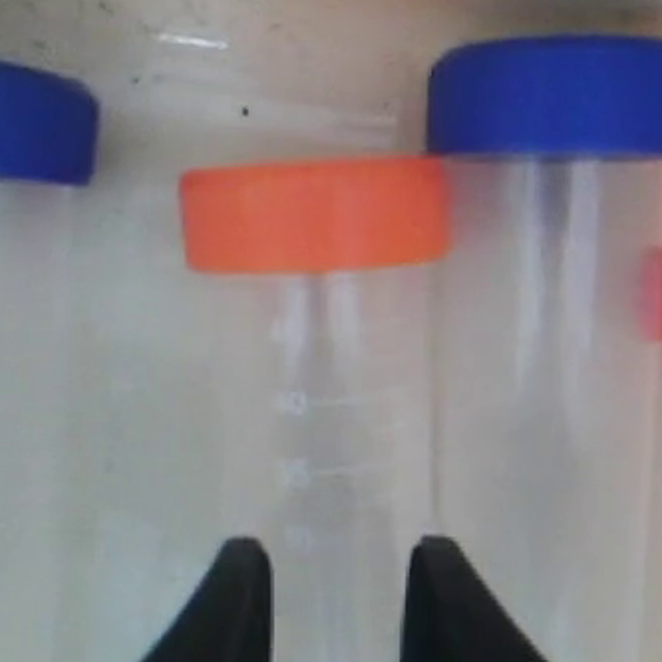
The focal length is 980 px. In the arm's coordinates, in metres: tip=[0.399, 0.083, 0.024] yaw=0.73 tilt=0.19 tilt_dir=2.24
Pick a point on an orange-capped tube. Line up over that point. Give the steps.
Orange-capped tube: pixel (317, 217)
Spot straight below the gripper: (333, 530)
Error right in the image ~ -0.003 m
Error up in the image ~ 0.047 m
Image right, in the arm's axes = (cos(yaw), sin(yaw)) = (cos(0.73), sin(0.73)) = (0.745, 0.667)
Image up, in the arm's axes = (-sin(yaw), cos(yaw)) = (-0.667, 0.745)
Move = error right * image right + error up * image up = -0.003 * (0.745, 0.667) + 0.047 * (-0.667, 0.745) = (-0.034, 0.033) m
Target = tip + move = (0.399, 0.083) + (-0.034, 0.033) = (0.365, 0.116) m
Distance to move = sqrt((-0.034)**2 + 0.033**2) = 0.047 m
Lined up before the move (within 0.02 m)? 0.047 >= 0.02, so no
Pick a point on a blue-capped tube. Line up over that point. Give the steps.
Blue-capped tube: pixel (563, 94)
Spot straight below the gripper: (333, 530)
Error right in the image ~ 0.023 m
Error up in the image ~ 0.062 m
Image right, in the arm's axes = (cos(yaw), sin(yaw)) = (cos(0.73), sin(0.73)) = (0.745, 0.667)
Image up, in the arm's axes = (-sin(yaw), cos(yaw)) = (-0.667, 0.745)
Move = error right * image right + error up * image up = 0.023 * (0.745, 0.667) + 0.062 * (-0.667, 0.745) = (-0.024, 0.062) m
Target = tip + move = (0.399, 0.083) + (-0.024, 0.062) = (0.375, 0.145) m
Distance to move = sqrt((-0.024)**2 + 0.062**2) = 0.066 m
Lined up before the move (within 0.02 m)? 0.066 >= 0.02, so no
